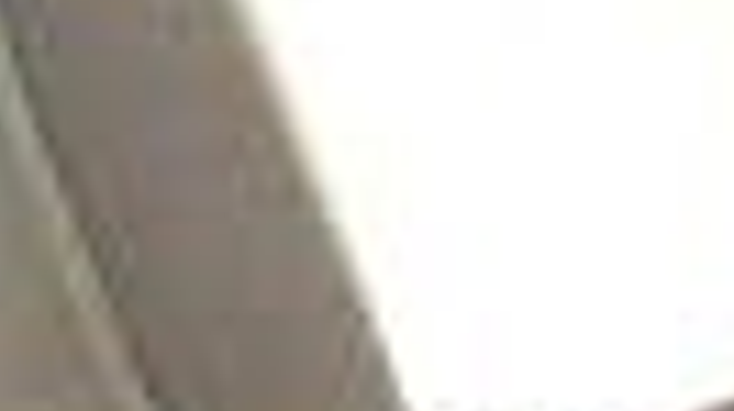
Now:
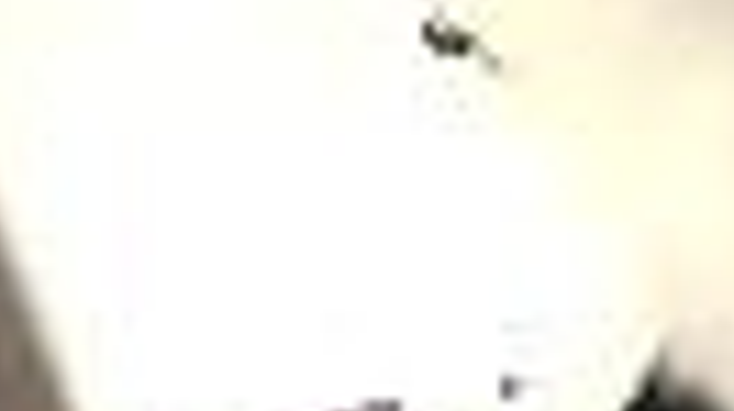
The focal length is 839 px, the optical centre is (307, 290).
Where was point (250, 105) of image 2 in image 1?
[666, 114]
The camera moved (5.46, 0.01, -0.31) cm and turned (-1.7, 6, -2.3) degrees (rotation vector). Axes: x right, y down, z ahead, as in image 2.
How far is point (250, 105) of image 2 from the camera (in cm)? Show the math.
Same point in image 1: (666, 114)
Lens distortion: too large to triangulate
Estimated depth ~ 13.5 cm
